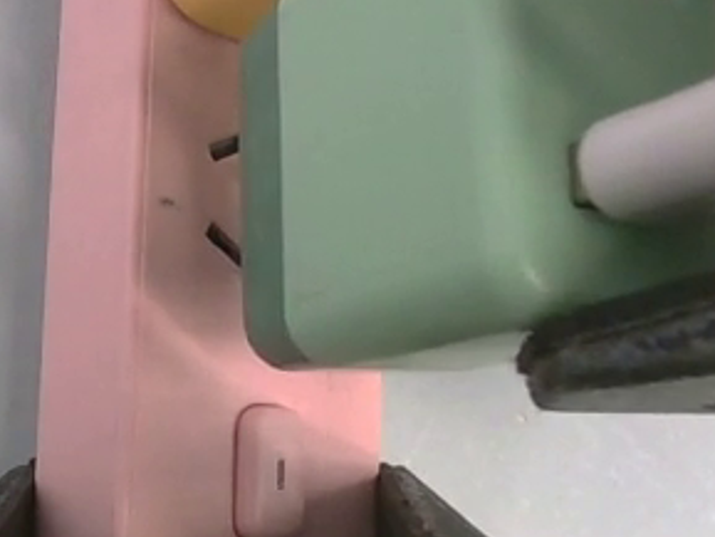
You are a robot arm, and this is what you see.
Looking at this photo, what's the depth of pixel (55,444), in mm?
About 123 mm
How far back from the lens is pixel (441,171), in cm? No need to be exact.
About 8 cm
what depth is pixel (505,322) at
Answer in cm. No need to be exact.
About 8 cm
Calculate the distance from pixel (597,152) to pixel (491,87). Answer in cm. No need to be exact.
About 1 cm
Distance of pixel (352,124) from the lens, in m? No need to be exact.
About 0.10 m
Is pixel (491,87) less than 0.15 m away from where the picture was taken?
Yes
